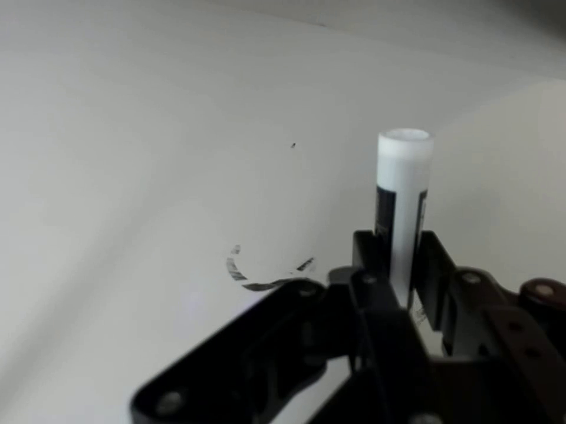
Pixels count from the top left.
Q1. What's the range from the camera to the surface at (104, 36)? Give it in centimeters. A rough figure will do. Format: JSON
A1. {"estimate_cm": 43}

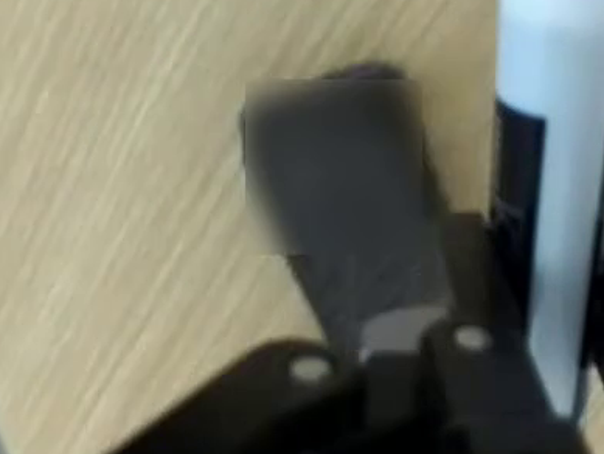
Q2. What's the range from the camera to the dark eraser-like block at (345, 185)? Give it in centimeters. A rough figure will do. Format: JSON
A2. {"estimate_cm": 33}

